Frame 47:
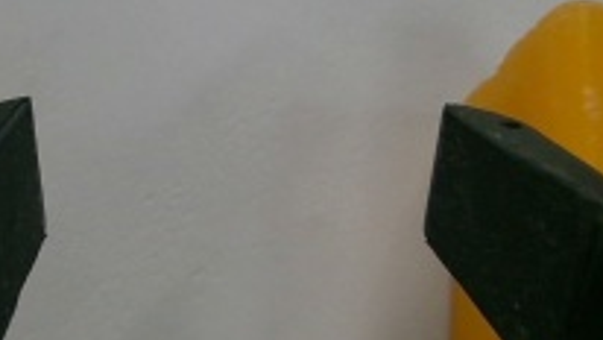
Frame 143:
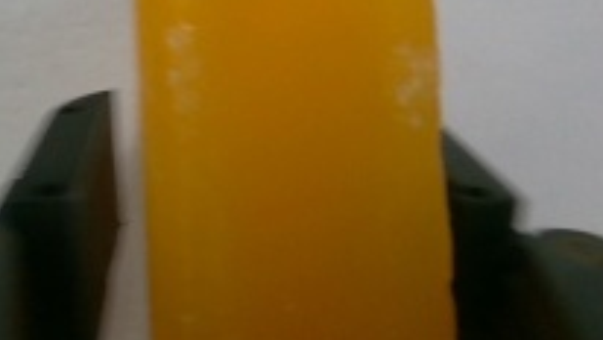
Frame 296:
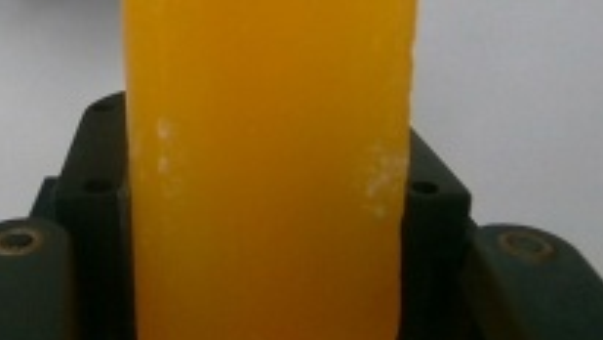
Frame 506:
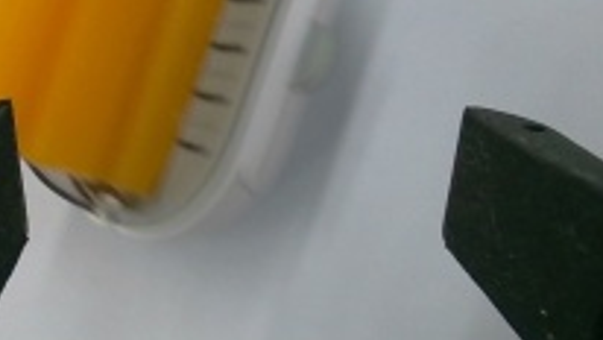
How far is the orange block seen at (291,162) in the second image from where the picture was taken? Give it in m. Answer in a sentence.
I'd say 0.076 m.

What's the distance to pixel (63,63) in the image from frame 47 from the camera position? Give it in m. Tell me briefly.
Approximately 0.200 m.

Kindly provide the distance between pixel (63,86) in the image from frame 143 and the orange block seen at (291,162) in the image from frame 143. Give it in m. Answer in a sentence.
It comes to 0.068 m.

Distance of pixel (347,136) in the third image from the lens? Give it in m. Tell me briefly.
Roughly 0.077 m.

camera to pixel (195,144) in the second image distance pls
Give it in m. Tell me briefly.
Approximately 0.074 m.

